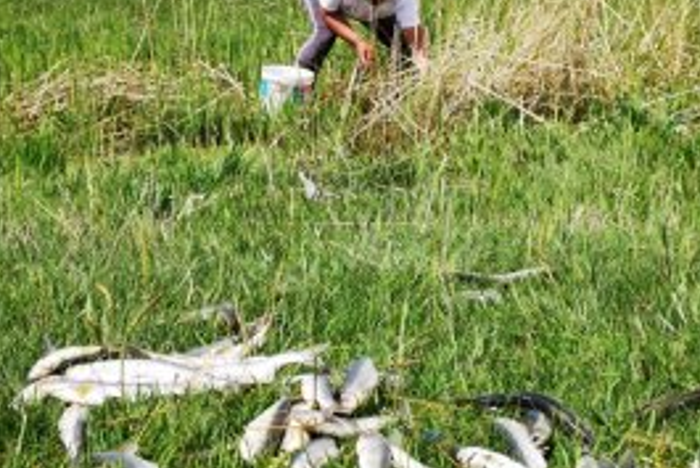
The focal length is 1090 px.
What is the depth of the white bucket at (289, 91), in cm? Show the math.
Endpoints: (258, 88), (313, 88)
Physical size: about 29.4 cm
Size in pixels = 313 - 258 = 55 px
Distance from the camera = focal length * physical size / size in pixels = 1090 * 29.4 / 55 = 582.7 cm
